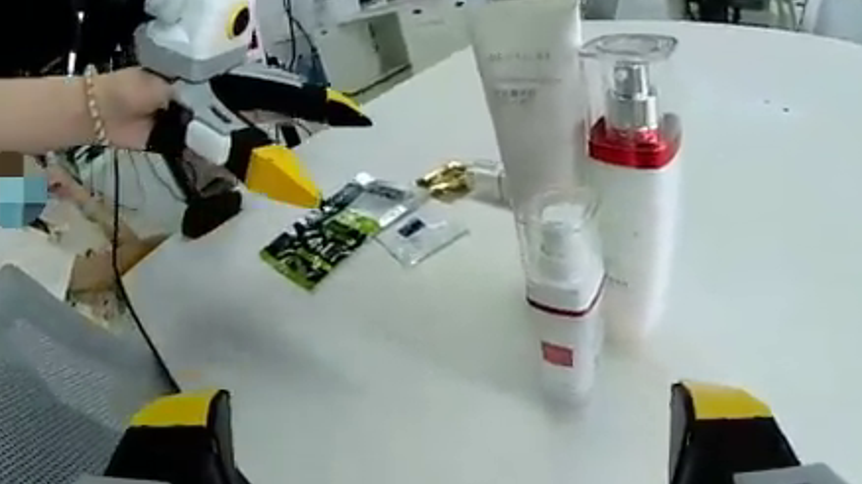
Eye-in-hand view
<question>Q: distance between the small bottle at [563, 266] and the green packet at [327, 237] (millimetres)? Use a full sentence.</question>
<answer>The direct distance between the small bottle at [563, 266] and the green packet at [327, 237] works out to 302 mm.</answer>
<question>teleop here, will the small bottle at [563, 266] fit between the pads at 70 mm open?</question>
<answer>yes</answer>
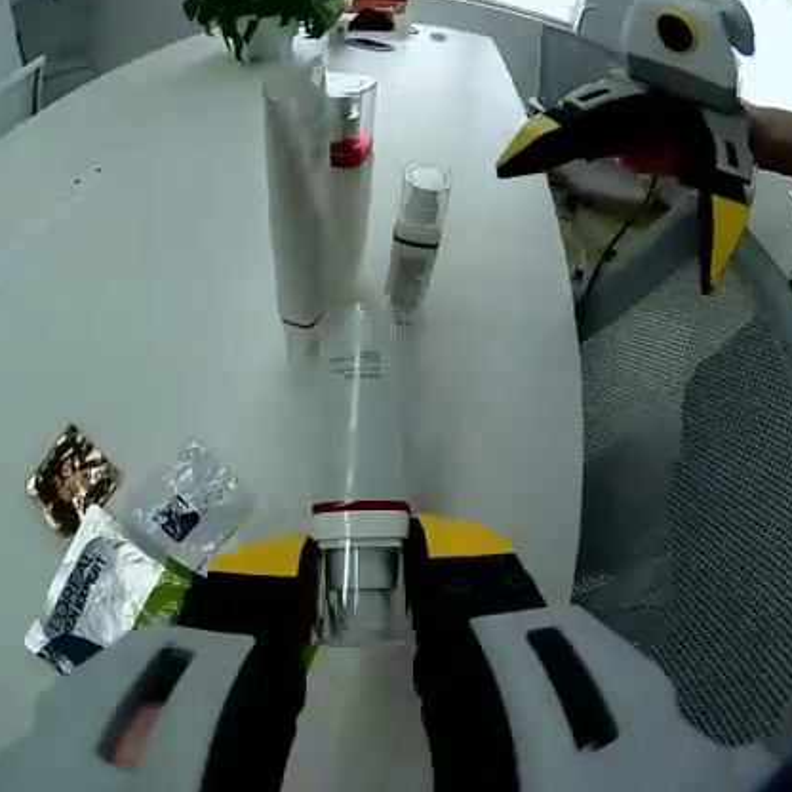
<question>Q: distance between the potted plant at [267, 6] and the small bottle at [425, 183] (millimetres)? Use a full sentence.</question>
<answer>The direct distance between the potted plant at [267, 6] and the small bottle at [425, 183] works out to 821 mm.</answer>
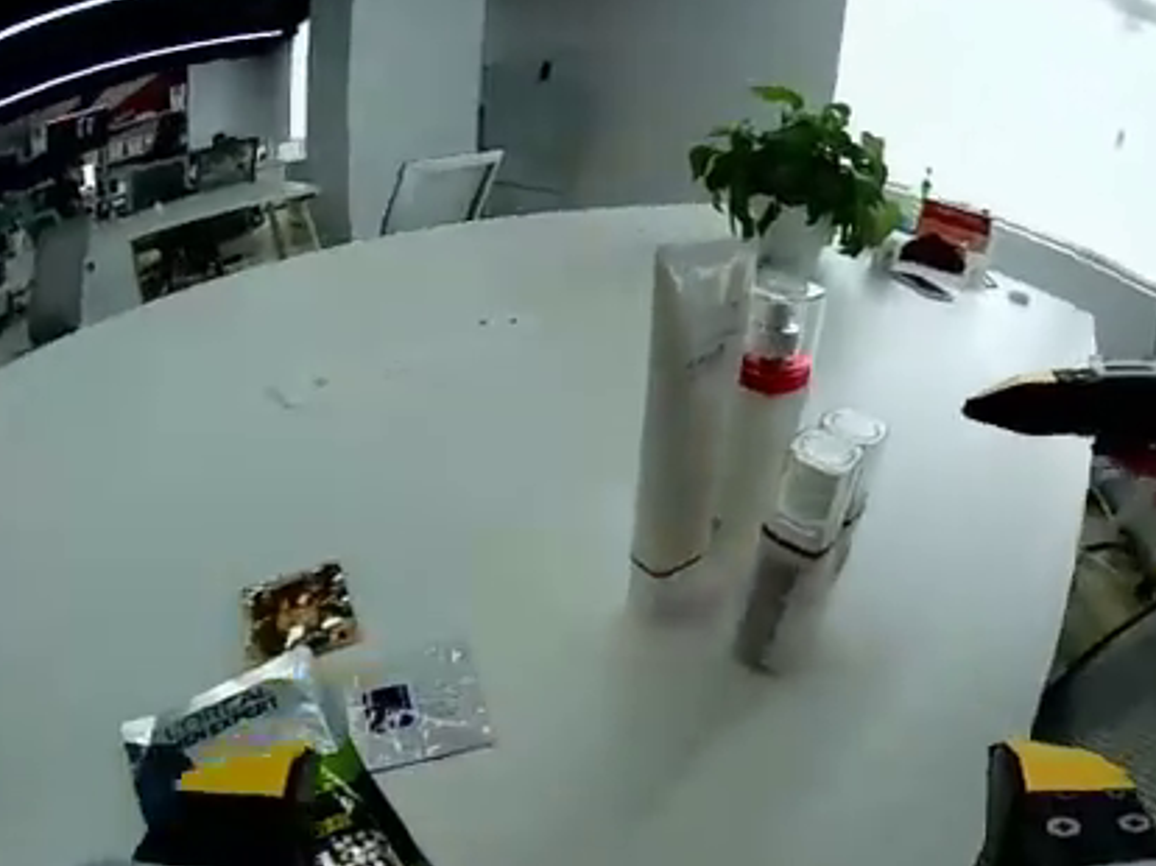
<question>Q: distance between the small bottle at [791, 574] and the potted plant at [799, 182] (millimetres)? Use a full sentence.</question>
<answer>The direct distance between the small bottle at [791, 574] and the potted plant at [799, 182] works out to 867 mm.</answer>
